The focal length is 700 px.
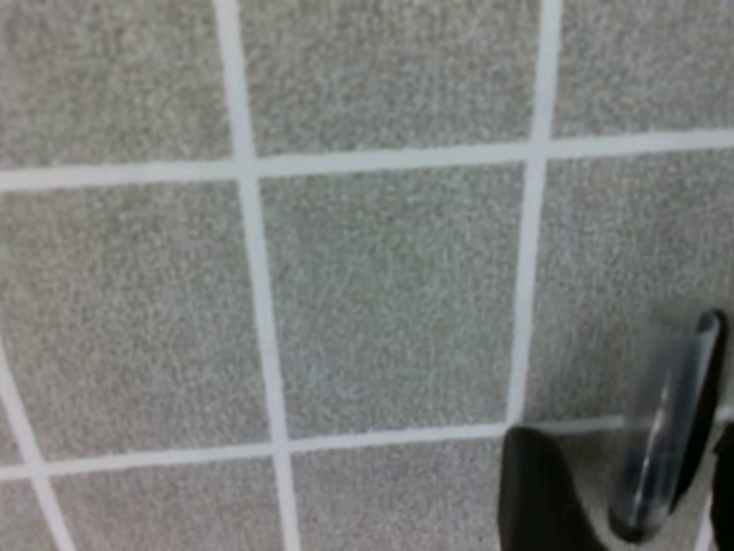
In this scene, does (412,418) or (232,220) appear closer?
(232,220)

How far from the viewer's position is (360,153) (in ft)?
0.30

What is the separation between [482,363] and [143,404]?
53mm

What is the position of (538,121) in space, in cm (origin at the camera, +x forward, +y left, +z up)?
(9.1, -2.4, 2.3)

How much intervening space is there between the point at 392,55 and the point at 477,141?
16 mm

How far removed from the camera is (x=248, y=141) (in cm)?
9.0

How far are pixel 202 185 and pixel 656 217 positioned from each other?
0.06 meters

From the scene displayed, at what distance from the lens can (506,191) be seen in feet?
0.32

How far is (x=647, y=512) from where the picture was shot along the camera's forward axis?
12.0 centimetres

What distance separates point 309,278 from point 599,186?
4.2 cm

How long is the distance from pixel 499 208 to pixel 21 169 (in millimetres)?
63

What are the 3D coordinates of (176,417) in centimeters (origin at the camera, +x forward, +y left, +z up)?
(11.0, 2.8, -1.9)

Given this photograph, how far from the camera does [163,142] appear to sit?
8.9cm

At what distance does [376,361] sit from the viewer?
10.8 centimetres

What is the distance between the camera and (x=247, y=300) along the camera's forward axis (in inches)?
3.98

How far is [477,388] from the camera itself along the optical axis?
0.11m

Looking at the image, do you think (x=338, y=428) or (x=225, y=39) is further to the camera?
(x=338, y=428)

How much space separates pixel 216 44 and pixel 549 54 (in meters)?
0.04

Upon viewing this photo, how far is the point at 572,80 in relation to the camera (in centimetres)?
8.9

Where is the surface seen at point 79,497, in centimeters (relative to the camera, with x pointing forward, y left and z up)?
(11.7, 4.6, -3.3)
